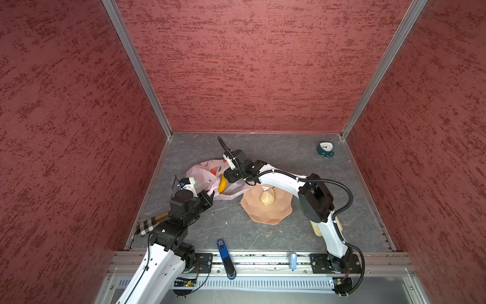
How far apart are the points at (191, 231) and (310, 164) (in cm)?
73.3
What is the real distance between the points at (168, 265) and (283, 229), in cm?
48.9
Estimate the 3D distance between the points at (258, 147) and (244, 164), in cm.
44.9
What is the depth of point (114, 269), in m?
0.742
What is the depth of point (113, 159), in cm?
76.4
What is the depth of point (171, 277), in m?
0.593
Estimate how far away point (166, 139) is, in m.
1.272
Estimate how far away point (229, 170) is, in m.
0.829
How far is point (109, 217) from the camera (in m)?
0.732
